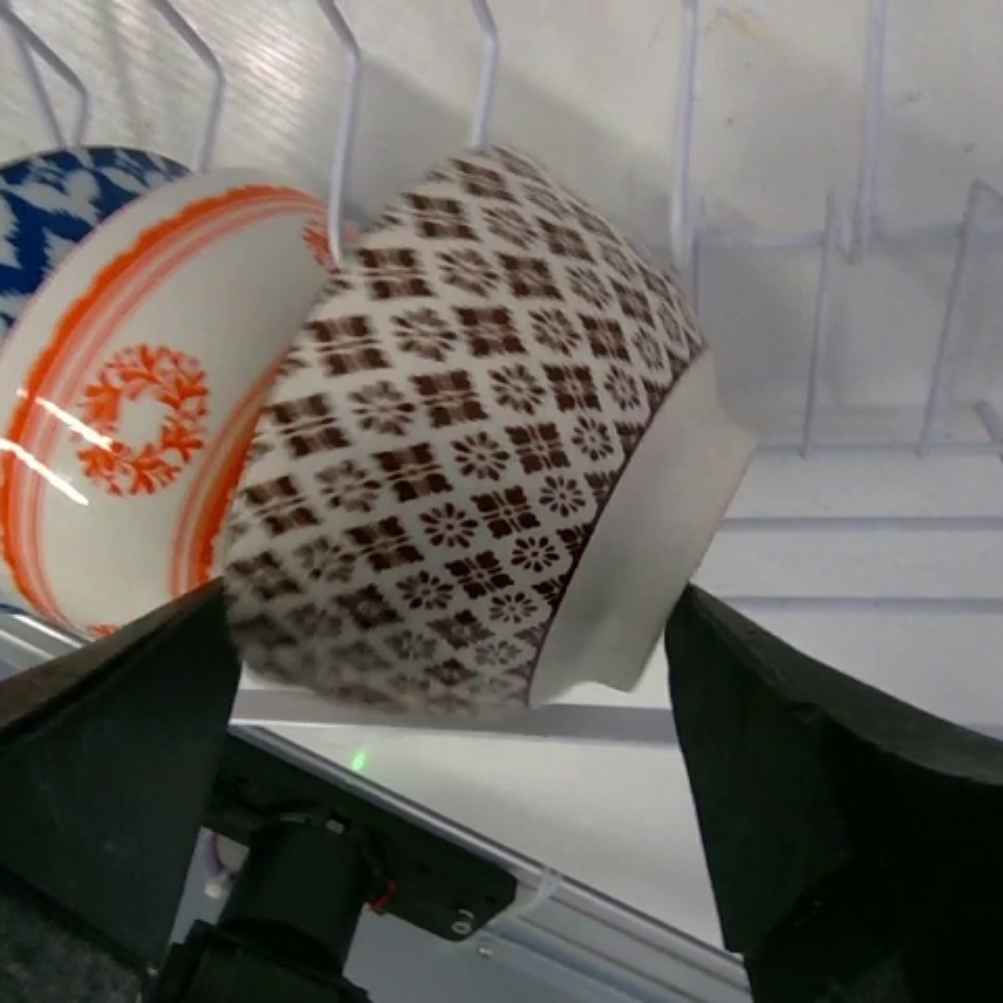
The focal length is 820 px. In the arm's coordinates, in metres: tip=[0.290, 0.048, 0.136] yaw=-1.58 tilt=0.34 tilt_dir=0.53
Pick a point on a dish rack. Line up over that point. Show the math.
Dish rack: pixel (841, 274)
Where the gripper would land: (451, 598)
Error right in the image ≈ 0.082 m
Error up in the image ≈ 0.025 m
Image right, in the arm's axes = (cos(yaw), sin(yaw)) = (cos(-1.58), sin(-1.58)) = (-0.009, -1.000)
Image up, in the arm's axes = (-sin(yaw), cos(yaw)) = (1.000, -0.009)
Move = error right × image right + error up × image up = 0.082 × (-0.009, -1.000) + 0.025 × (1.000, -0.009) = (0.024, -0.082) m
Goal = tip + move = (0.290, 0.048) + (0.024, -0.082) = (0.314, -0.034) m
Distance to move = √(0.024² + (-0.082)²) = 0.085 m
Lined up before moving (within 0.02 m)? 0.085 ≥ 0.02, so no
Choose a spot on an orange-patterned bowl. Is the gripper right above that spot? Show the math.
Orange-patterned bowl: pixel (130, 398)
Where the gripper would land: (451, 598)
Error right in the image ≈ -0.054 m
Error up in the image ≈ 0.036 m
Image right, in the arm's axes = (cos(yaw), sin(yaw)) = (cos(-1.58), sin(-1.58)) = (-0.009, -1.000)
Image up, in the arm's axes = (-sin(yaw), cos(yaw)) = (1.000, -0.009)
Move = error right × image right + error up × image up = -0.054 × (-0.009, -1.000) + 0.036 × (1.000, -0.009) = (0.036, 0.054) m
Goal = tip + move = (0.290, 0.048) + (0.036, 0.054) = (0.326, 0.102) m
Distance to move = √(0.036² + 0.054²) = 0.065 m
Lined up (within 0.02 m)? 0.065 ≥ 0.02, so no
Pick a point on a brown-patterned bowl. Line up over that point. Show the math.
Brown-patterned bowl: pixel (464, 418)
Where the gripper would land: (451, 598)
Error right in the image ≈ 0.005 m
Error up in the image ≈ 0.039 m
Image right, in the arm's axes = (cos(yaw), sin(yaw)) = (cos(-1.58), sin(-1.58)) = (-0.009, -1.000)
Image up, in the arm's axes = (-sin(yaw), cos(yaw)) = (1.000, -0.009)
Move = error right × image right + error up × image up = 0.005 × (-0.009, -1.000) + 0.039 × (1.000, -0.009) = (0.039, -0.005) m
Goal = tip + move = (0.290, 0.048) + (0.039, -0.005) = (0.329, 0.043) m
Distance to move = √(0.039² + (-0.005)²) = 0.039 m
Lined up before moving (within 0.02 m)? 0.039 ≥ 0.02, so no
